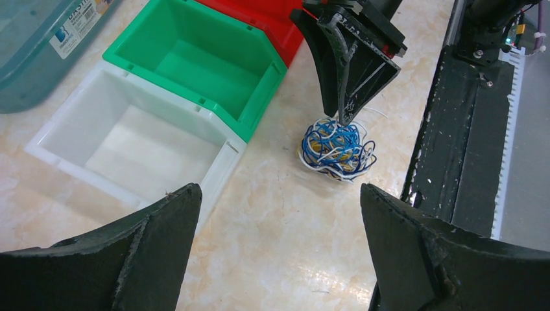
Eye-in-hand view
**Question:** Which side of the image, right or left, is nearer to the white bin located at (128, 137)?
**Answer:** left

**Question:** For a person standing where the camera is and facing the same way, which hand, right or left, is nearer to the white bin located at (128, 137)?
**Answer:** left

